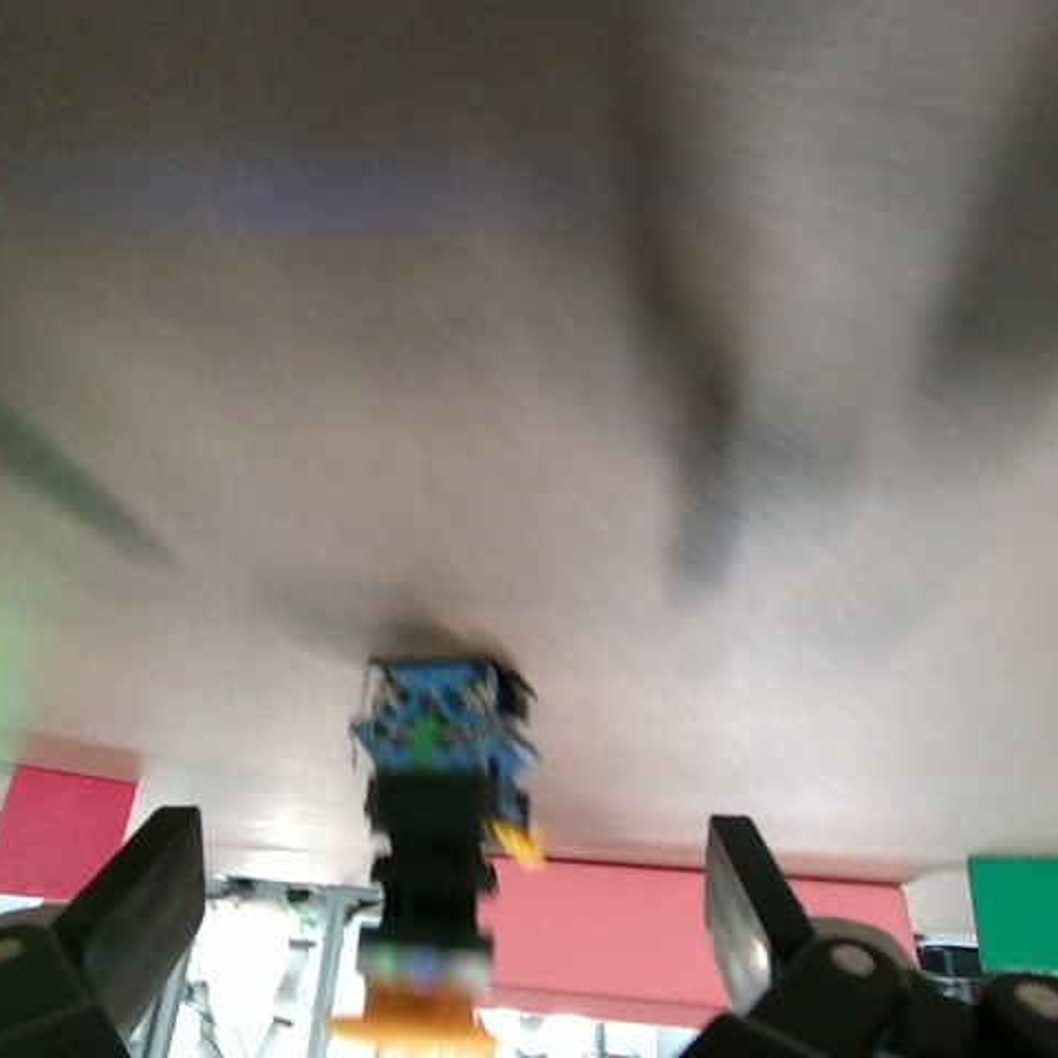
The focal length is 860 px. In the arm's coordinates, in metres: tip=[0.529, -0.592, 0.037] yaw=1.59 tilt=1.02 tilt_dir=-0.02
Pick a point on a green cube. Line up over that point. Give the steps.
Green cube: at (1039, 913)
Where the gripper would land: (473, 648)
Gap right in the image ≈ 0.258 m
Gap up in the image ≈ -0.264 m
Image right, in the arm's axes = (cos(yaw), sin(yaw)) = (cos(1.59), sin(1.59)) = (-0.019, 1.000)
Image up, in the arm's axes = (-sin(yaw), cos(yaw)) = (-1.000, -0.019)
Move = gap right × image right + gap up × image up = 0.258 × (-0.019, 1.000) + (-0.264) × (-1.000, -0.019) = (0.259, 0.263) m
New position = tip + move = (0.529, -0.592) + (0.259, 0.263) = (0.788, -0.329) m
Length of the move = √(0.259² + 0.263²) = 0.369 m
Lined up to begin with (within 0.02 m)? 0.369 ≥ 0.02, so no
